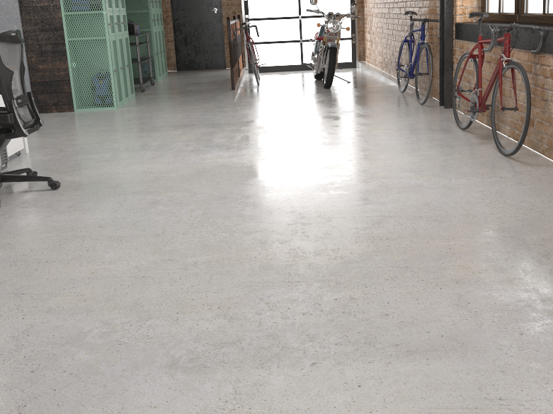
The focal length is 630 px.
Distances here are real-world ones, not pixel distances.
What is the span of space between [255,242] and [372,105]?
14.4 ft

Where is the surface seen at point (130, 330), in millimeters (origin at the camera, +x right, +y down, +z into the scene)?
(-540, 457, 2413)

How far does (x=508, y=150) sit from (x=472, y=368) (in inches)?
112

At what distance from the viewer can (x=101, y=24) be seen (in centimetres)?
759

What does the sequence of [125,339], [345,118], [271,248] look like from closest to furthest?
[125,339] → [271,248] → [345,118]

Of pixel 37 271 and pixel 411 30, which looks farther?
pixel 411 30

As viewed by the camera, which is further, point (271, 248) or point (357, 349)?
point (271, 248)

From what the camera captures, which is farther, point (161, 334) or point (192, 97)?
point (192, 97)

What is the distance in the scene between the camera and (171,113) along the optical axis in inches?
290

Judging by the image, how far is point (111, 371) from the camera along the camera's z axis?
7.07 ft

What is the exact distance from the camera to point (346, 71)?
11.9m

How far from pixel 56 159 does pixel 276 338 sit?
3650 mm

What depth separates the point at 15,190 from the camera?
443cm

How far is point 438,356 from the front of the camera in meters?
2.10

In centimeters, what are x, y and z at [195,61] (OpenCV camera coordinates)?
(-165, -296, 1261)

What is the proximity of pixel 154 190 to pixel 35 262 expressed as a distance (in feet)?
4.01

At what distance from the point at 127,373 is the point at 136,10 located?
937 cm

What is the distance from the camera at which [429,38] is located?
7.24 meters

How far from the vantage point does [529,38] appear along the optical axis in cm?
452

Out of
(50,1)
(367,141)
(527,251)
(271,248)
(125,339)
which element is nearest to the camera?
(125,339)

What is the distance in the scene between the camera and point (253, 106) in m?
7.56

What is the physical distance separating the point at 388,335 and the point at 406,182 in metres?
1.96

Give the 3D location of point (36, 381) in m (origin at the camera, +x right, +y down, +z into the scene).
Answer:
(-0.78, 0.56, 2.14)
